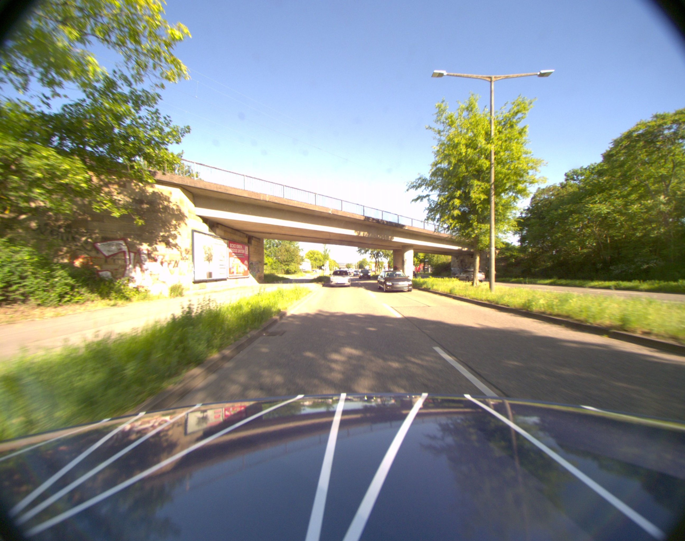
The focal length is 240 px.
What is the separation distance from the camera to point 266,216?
15684 millimetres

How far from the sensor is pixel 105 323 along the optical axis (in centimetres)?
682

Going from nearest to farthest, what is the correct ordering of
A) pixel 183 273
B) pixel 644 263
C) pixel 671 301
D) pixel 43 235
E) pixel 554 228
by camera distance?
pixel 43 235, pixel 183 273, pixel 671 301, pixel 644 263, pixel 554 228

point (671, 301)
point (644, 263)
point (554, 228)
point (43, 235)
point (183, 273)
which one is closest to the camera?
point (43, 235)

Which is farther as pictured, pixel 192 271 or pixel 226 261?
pixel 226 261

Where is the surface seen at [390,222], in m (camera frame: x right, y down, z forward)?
(4.42, -4.83, 22.94)

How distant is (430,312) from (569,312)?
4045 millimetres

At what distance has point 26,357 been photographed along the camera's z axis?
4257 mm

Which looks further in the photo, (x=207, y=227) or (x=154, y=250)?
(x=207, y=227)

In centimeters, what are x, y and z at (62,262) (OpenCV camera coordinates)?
(-1084, -40, 927)

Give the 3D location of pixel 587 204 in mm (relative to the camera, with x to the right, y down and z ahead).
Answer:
(25282, -7156, 24917)

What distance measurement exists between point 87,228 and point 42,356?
7922 millimetres

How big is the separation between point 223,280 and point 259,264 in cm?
713

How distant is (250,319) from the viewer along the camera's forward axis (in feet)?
20.7

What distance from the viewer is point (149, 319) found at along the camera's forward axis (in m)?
7.50

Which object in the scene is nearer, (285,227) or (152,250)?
(152,250)

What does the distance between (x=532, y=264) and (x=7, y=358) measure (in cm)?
4446

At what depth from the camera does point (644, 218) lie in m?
25.5

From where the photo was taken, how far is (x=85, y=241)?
9651 mm

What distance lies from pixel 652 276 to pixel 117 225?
1511 inches

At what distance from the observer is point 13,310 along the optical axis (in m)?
6.63

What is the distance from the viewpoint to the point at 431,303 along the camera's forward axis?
12.0 metres

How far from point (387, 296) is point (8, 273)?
14.8 meters
